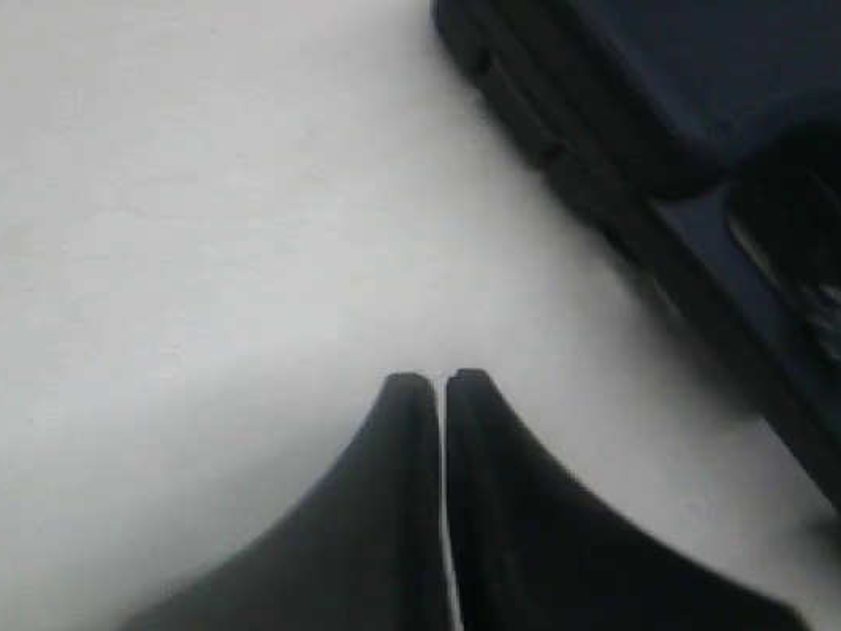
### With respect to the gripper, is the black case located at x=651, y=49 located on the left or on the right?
Right, judging by the image.

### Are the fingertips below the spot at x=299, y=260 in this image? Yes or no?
Yes.

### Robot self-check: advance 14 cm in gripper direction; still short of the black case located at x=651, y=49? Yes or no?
No

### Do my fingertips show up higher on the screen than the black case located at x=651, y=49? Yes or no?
No.

